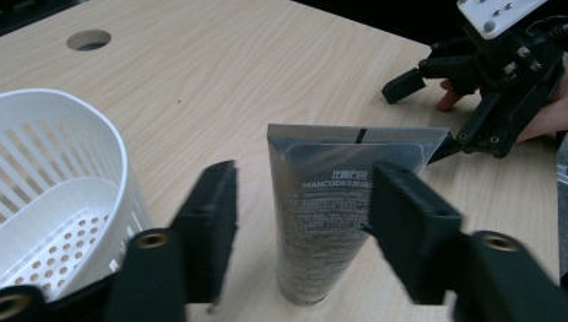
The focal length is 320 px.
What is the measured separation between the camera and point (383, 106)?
34.3 cm

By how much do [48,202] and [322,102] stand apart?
0.256 meters

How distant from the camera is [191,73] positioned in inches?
13.80

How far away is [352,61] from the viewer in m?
0.394

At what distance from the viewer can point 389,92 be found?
1.098 ft

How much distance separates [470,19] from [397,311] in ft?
0.714

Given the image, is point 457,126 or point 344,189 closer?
point 344,189

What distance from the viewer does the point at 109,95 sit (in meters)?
0.317

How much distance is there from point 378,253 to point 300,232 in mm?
122

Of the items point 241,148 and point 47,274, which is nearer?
point 47,274

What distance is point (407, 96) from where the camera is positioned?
35.7cm

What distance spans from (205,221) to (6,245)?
20.0 cm

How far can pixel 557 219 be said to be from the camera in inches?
10.51

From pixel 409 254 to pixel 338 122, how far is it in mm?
252

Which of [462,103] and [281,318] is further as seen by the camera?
[462,103]

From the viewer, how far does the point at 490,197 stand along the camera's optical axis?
0.905 feet

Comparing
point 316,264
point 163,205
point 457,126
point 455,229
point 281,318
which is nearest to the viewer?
point 455,229

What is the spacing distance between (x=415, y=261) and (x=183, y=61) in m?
0.354

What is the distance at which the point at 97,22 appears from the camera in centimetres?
40.4

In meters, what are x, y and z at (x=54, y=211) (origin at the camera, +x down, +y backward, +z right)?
(0.034, -0.211, -0.158)

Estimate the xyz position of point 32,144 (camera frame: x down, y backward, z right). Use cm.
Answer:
(-1.0, -18.0, -14.8)

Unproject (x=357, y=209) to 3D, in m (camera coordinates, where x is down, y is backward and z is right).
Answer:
(0.017, -0.109, 0.025)

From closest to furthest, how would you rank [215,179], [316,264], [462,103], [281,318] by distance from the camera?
[215,179] → [316,264] → [281,318] → [462,103]
